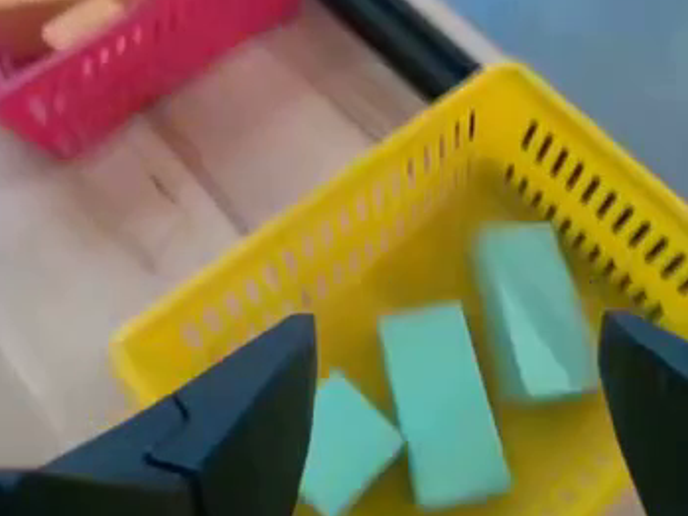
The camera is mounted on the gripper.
[request] Could you tell me how far apart the point at column 320, row 282 and the red bin at column 58, row 91 really are?
[A] 231 millimeters
[B] 61 millimeters
[C] 118 millimeters
[reply] C
[request] What depth does the camera see the yellow bin at column 351, row 249 at?
[A] 222 millimeters
[B] 399 millimeters
[reply] A
[request] Estimate the distance between the camera and the point at column 320, row 282.
[A] 116 millimeters
[B] 223 millimeters
[reply] B
[request] distance from camera to the point at column 278, row 241?
[A] 387 millimeters
[B] 192 millimeters
[reply] B
[request] Has the red bin at column 58, row 91 got more than 600 millimeters of space between it and the camera?
[A] No
[B] Yes
[reply] A
